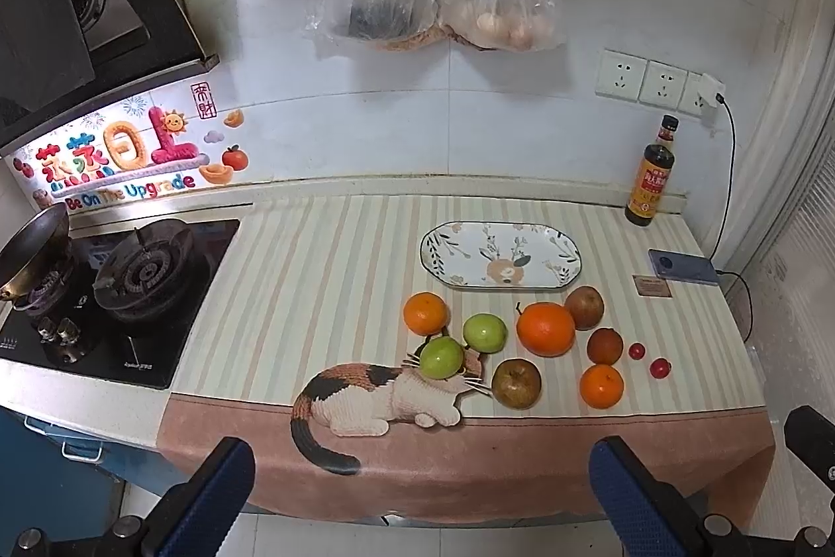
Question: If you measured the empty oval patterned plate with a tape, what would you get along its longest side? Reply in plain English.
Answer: The object referred to as the empty oval patterned plate is roughly 27.4 cm long.

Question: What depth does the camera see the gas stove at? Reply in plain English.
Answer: By my estimate, the gas stove is 60.9 cm from the camera.

